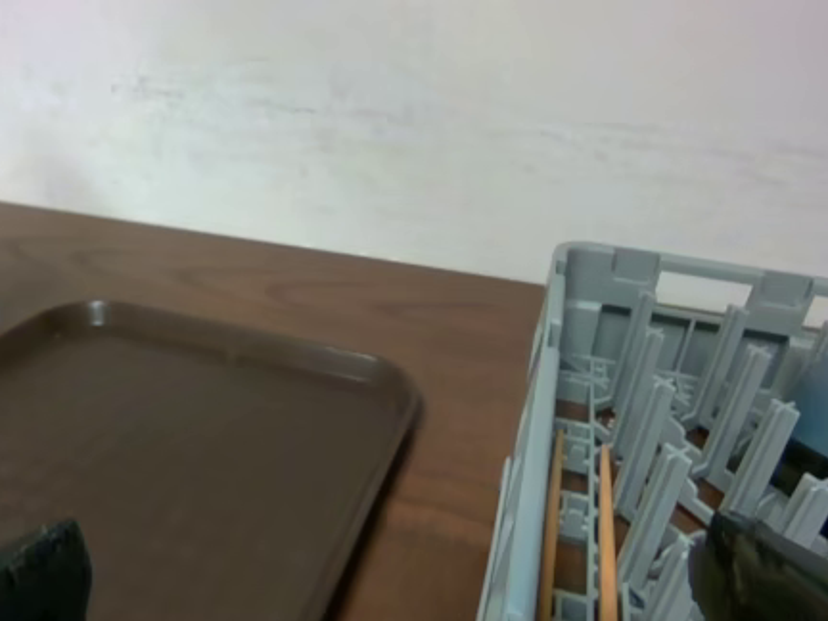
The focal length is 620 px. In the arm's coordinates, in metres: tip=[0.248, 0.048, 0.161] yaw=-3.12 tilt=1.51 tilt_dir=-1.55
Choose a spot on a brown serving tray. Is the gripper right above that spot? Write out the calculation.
Brown serving tray: at (202, 434)
Where the gripper would land: below the picture
Offset right in the picture ≈ -0.106 m
Offset up in the picture ≈ 0.239 m
Picture right, in the arm's axes = (cos(yaw), sin(yaw)) = (cos(-3.12), sin(-3.12)) = (-1.000, -0.022)
Picture up, in the arm's axes = (-sin(yaw), cos(yaw)) = (0.022, -1.000)
Move = offset right × picture right + offset up × picture up = -0.106 × (-1.000, -0.022) + 0.239 × (0.022, -1.000) = (0.111, -0.237) m
New position = tip + move = (0.248, 0.048) + (0.111, -0.237) = (0.359, -0.189) m
Length of the move = √(0.111² + (-0.237)²) = 0.262 m
Lined up (within 0.02 m)? 0.262 ≥ 0.02, so no
